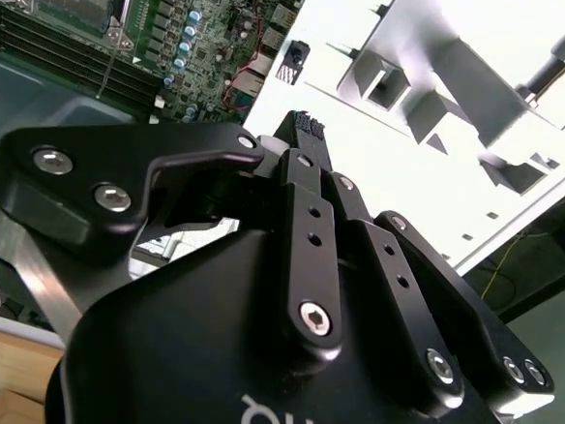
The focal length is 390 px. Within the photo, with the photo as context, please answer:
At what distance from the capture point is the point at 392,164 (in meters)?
0.407

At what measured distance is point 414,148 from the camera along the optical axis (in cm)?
39.4

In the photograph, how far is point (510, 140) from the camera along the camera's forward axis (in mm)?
222

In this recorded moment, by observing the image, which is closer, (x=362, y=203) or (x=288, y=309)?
(x=288, y=309)

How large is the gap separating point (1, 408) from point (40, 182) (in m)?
1.365

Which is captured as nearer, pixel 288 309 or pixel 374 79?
pixel 288 309

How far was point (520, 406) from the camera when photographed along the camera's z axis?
92 mm

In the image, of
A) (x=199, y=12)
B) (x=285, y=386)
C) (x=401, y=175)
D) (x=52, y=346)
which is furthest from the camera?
(x=52, y=346)

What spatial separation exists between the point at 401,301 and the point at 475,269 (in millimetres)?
1800

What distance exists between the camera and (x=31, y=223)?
71 millimetres

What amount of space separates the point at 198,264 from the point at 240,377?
24 mm

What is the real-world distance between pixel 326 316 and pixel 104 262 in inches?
1.74

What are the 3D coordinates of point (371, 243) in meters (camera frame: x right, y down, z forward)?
(0.024, 0.008, 0.104)

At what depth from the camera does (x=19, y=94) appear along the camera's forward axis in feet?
1.017

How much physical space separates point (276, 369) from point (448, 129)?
36.0 cm

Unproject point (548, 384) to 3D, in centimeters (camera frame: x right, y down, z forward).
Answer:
(6.6, 4.3, 9.6)

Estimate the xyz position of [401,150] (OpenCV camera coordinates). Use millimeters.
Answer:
(122, -63, 396)

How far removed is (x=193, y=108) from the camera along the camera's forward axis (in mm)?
348

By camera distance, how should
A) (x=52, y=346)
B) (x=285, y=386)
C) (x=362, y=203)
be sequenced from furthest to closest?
(x=52, y=346), (x=362, y=203), (x=285, y=386)

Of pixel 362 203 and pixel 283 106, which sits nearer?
pixel 362 203

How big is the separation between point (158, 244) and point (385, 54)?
0.244 m

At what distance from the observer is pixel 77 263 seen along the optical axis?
72 mm

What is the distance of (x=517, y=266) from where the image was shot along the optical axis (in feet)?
5.460
